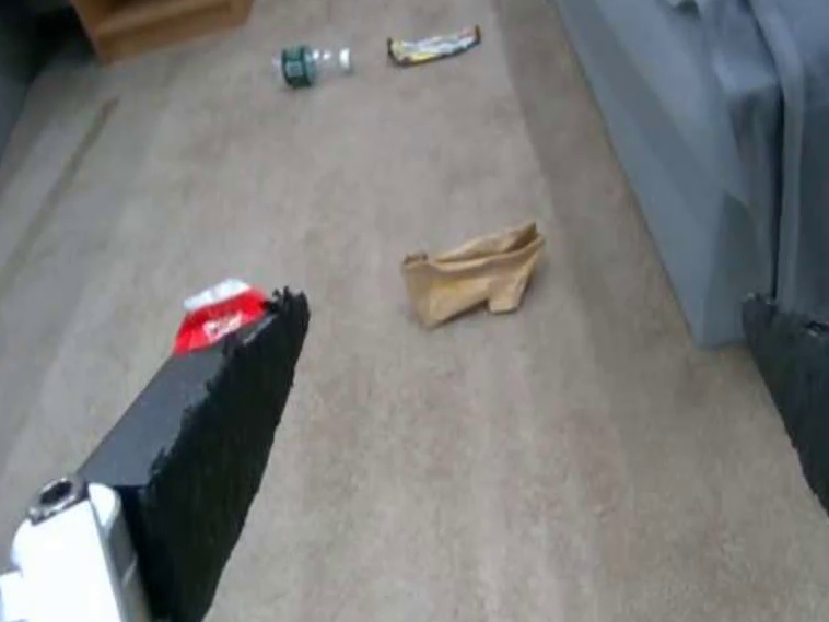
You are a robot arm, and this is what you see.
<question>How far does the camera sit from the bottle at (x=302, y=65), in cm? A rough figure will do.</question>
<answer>Approx. 114 cm.</answer>
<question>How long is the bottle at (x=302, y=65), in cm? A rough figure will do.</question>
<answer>Approx. 16 cm.</answer>
